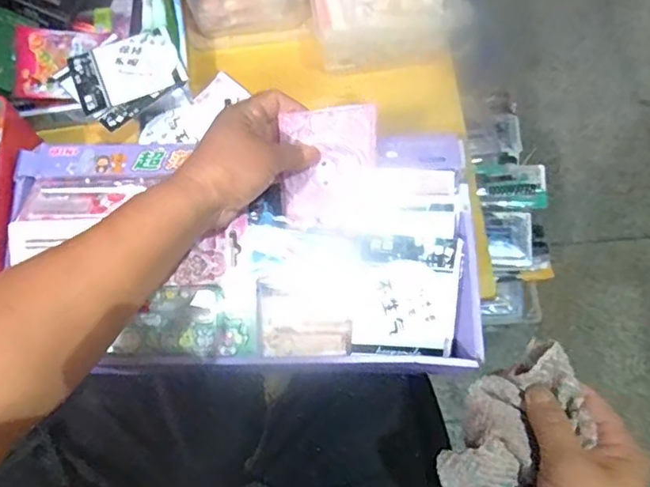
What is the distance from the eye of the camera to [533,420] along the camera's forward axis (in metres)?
0.375

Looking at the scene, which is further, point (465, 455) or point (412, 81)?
point (412, 81)

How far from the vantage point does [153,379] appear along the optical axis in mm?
513

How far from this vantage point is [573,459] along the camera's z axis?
13.50 inches

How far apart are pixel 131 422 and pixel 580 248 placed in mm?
848

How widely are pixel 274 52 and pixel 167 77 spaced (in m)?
0.130

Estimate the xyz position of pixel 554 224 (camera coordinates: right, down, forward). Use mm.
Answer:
(415, -34, 1063)

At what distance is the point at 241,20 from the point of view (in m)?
0.602

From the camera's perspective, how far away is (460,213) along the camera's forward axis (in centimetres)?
46.8

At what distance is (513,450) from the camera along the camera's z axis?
14.25 inches

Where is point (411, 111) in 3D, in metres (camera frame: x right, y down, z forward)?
(0.088, -0.136, 0.596)

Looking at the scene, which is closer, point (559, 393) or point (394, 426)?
point (559, 393)

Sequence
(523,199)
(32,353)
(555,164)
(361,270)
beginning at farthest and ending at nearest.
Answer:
1. (555,164)
2. (523,199)
3. (361,270)
4. (32,353)

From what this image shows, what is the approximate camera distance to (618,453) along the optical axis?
354mm

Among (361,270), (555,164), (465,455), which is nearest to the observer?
(465,455)

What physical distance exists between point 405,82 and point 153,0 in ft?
0.886

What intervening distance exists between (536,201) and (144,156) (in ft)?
2.017

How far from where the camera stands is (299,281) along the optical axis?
480 millimetres

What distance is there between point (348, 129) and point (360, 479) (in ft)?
0.958

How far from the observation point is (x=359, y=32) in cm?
54.7

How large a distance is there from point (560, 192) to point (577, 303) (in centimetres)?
20.7

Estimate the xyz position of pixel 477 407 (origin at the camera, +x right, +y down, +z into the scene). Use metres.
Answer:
(0.102, 0.111, 0.394)

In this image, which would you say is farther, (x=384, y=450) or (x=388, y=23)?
(x=388, y=23)
